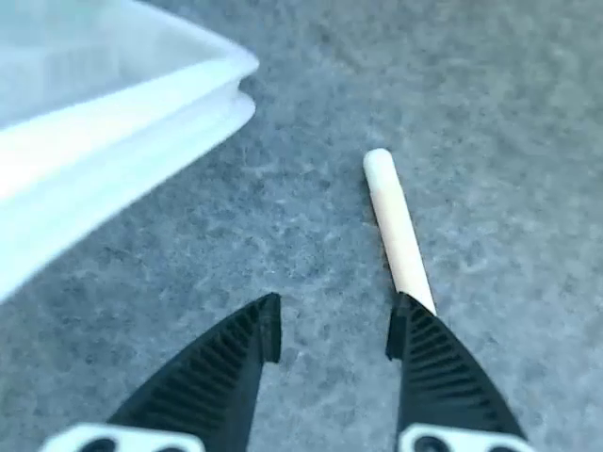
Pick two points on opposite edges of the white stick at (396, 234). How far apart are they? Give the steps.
Real size ≈ 1.2 cm
Opposite edges: (382, 238), (414, 229)
Size in pixels = √((414 − 382)² + (238 − 229)²) = 33 px
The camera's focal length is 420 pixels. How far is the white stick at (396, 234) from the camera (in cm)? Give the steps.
Depth = focal length × real size / size in pixels = 420 × 1.2 / 33 = 15.3 cm
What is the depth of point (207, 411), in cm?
8.4
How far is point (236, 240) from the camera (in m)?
0.17
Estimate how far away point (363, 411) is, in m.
0.17
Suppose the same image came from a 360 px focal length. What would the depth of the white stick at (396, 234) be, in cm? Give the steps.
Depth = focal length × real size / size in pixels = 360 × 1.2 / 33 = 13.1 cm
